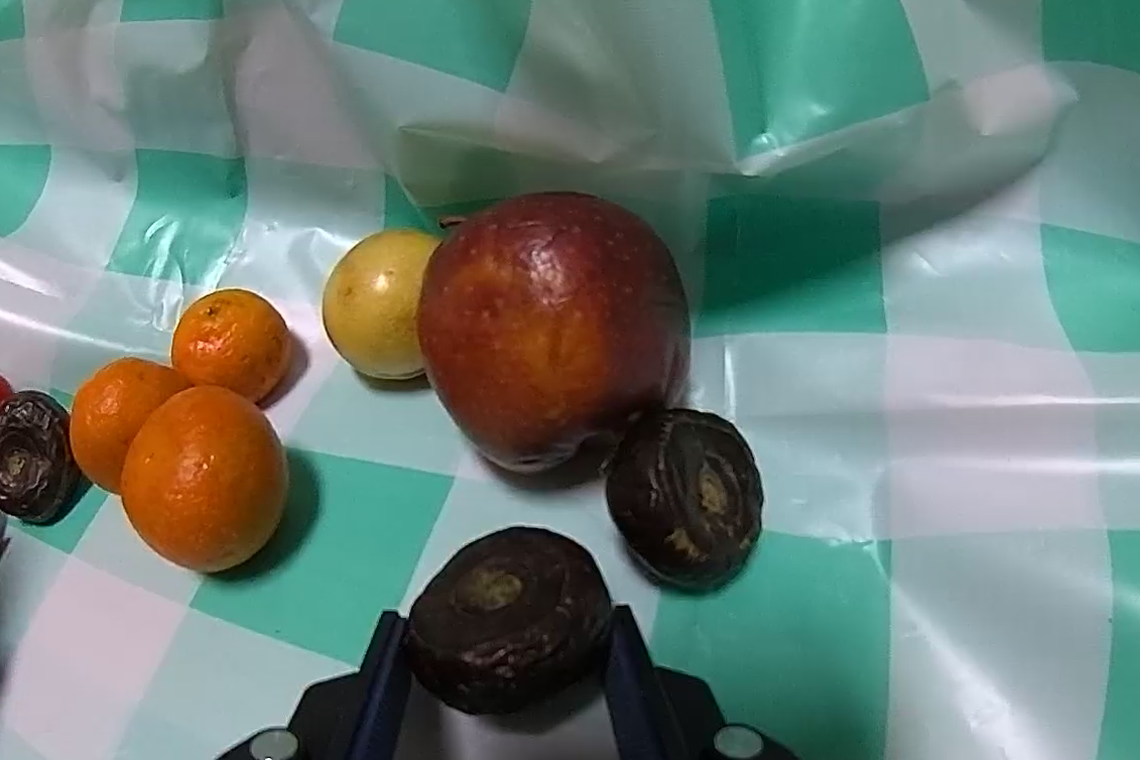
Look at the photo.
<question>After a horizontal mirror of the image, is the fruit at pixel (552, 324) found to the right or left of the orange at pixel (121, 392)?</question>
<answer>Left</answer>
<question>Would moving the fruit at pixel (552, 324) a bit to the left, as the camera sees it, bring it sideways closer to the orange at pixel (121, 392)?</question>
<answer>Yes</answer>
